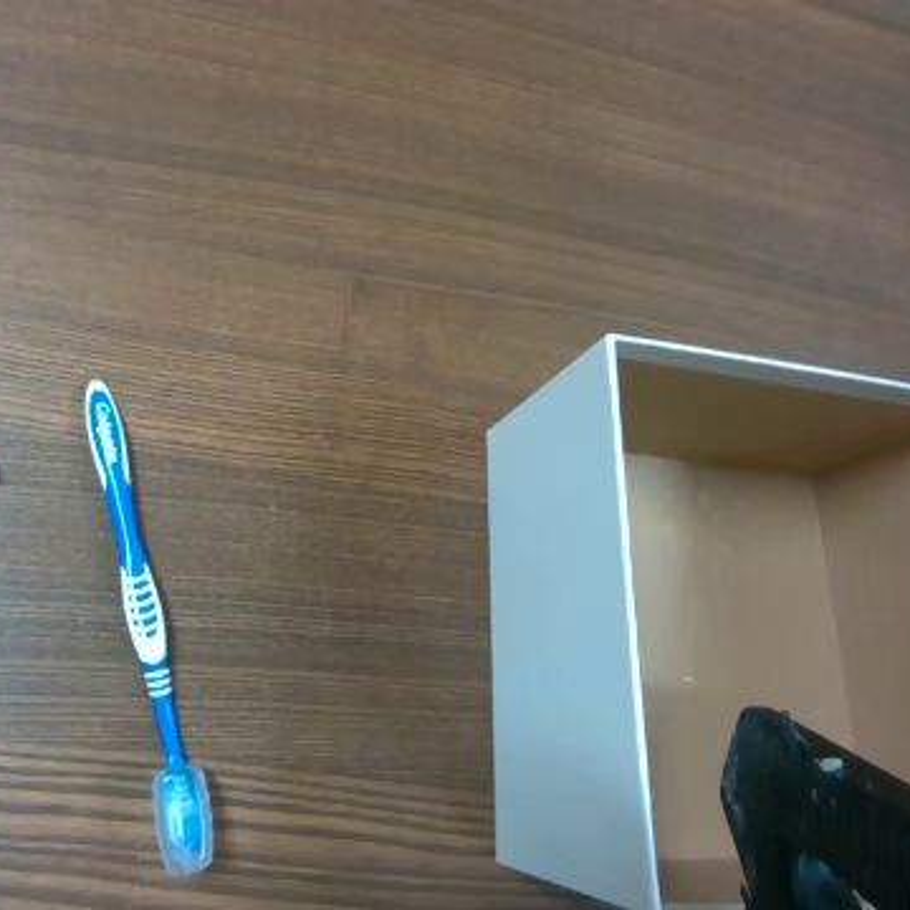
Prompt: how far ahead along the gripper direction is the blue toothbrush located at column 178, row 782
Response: For the fingertips to be even with the blue toothbrush located at column 178, row 782, the arm must advance 13.7 cm.

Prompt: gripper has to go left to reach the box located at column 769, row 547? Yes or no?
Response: No.

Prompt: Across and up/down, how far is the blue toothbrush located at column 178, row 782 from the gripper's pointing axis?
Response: In the end effector's frame, pointing the fingers straight at the blue toothbrush located at column 178, row 782 calls for a shift of 5.4 cm to the left and 15.7 cm down.

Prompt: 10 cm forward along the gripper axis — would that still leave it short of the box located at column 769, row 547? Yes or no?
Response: Yes.

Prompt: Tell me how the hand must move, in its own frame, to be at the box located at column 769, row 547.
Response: The hand-frame displacement from the fingertips to the box located at column 769, row 547 is 21.3 cm to the right, 14.2 cm down and 26.9 cm forward.

